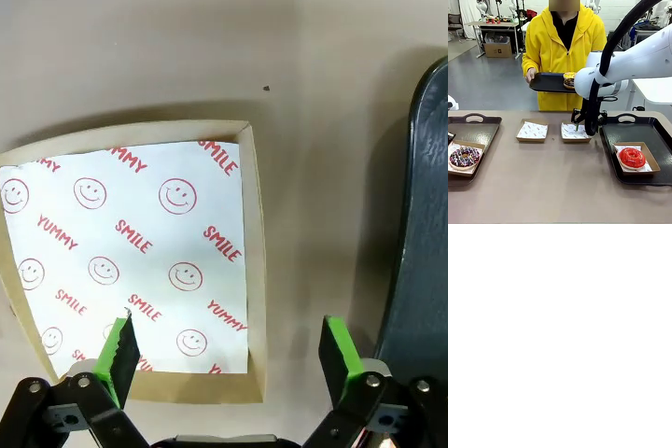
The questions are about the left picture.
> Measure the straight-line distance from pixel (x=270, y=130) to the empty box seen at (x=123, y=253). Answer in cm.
9.4 cm
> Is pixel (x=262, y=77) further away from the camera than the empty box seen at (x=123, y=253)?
no
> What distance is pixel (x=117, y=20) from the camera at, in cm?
12.6 cm
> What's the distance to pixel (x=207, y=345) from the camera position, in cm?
18.5 cm
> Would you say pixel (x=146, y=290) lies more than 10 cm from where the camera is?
yes
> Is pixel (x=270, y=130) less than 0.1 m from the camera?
no
